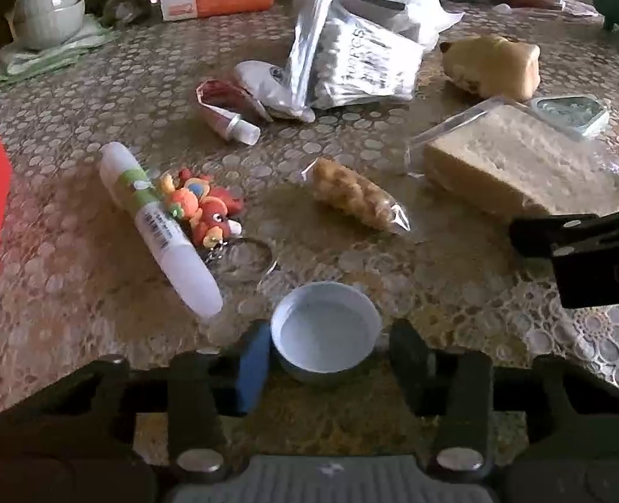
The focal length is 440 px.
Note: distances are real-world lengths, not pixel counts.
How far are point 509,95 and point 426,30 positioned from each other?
3.72 inches

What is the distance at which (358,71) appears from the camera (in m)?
0.258

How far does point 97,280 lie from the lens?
0.195 m

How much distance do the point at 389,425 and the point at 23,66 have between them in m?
0.490

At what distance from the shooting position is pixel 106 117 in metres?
0.302

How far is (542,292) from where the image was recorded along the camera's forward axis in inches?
7.10

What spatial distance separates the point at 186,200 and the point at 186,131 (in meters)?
0.098

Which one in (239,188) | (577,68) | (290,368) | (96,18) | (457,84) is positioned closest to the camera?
(290,368)

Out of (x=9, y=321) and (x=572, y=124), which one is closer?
(x=9, y=321)

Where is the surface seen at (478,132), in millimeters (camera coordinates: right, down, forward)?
(93, -65, 225)

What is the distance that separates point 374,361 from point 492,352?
0.049 m

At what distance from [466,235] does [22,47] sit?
517 millimetres

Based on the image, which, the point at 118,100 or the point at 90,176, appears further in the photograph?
the point at 118,100

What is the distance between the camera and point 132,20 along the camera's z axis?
1.480ft

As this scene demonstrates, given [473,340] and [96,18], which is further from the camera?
[96,18]

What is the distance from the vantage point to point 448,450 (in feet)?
0.205

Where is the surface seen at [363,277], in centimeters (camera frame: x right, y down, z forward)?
(2.3, 1.1, 19.2)

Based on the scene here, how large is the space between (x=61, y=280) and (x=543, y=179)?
0.245 metres

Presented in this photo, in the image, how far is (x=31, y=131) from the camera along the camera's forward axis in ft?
0.983

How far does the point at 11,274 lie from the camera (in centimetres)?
19.8

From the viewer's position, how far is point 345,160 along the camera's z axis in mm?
249

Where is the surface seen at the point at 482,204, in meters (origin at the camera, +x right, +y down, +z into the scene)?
(0.086, -0.023, 0.209)

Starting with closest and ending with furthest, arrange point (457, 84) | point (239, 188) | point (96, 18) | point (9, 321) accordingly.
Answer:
point (9, 321), point (239, 188), point (457, 84), point (96, 18)
